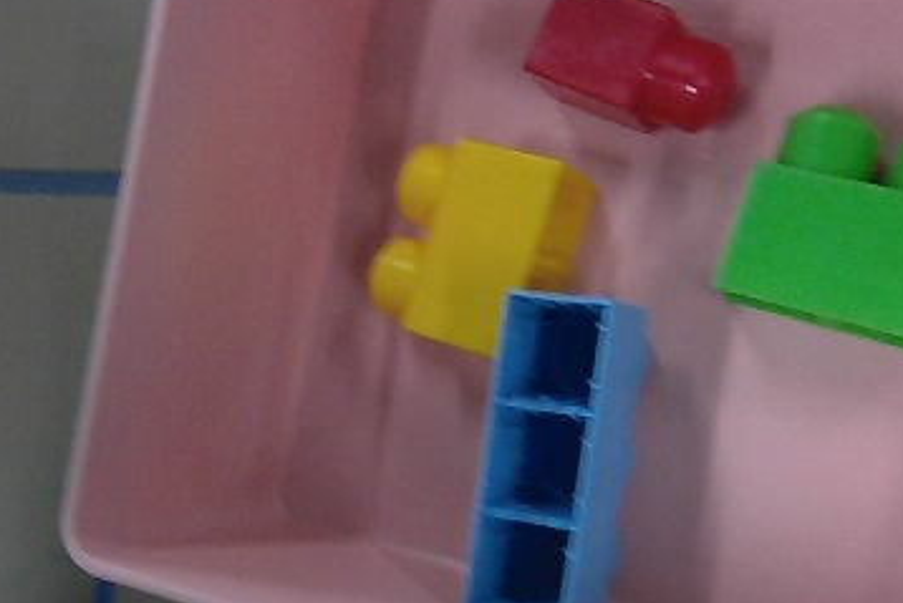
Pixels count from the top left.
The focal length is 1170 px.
> To push the red block at 616,54 aside, should the gripper travel along the right or left part of the frame?
A) right B) left
A) right
> When the red block at 616,54 is dragged toward the photo's centre, which side of it leads, right or left?
A) left B) right
A) left
